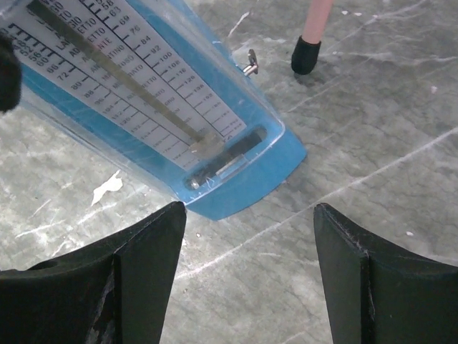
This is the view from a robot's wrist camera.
Estimate the straight-line distance from the gripper tips to the pink stand leg. (Unit: meters) Leave out the unit.
0.137
